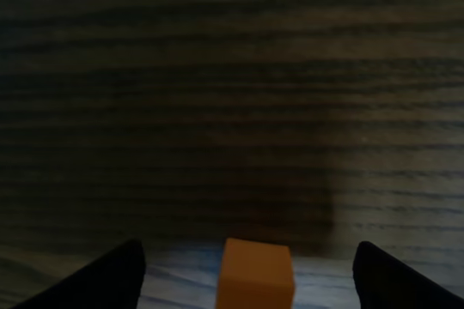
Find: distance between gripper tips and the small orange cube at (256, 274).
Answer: 0.3 in.
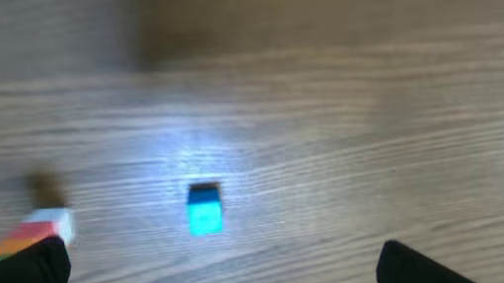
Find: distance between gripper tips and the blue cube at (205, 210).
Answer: 5.6 in.
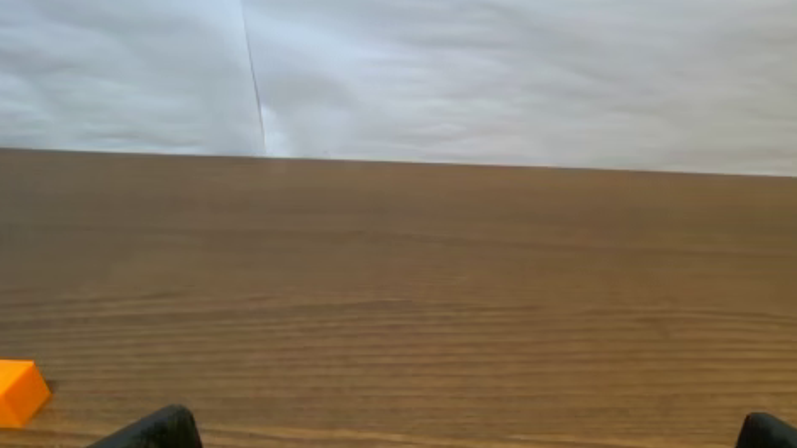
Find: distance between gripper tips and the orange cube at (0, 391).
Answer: 12.5 in.
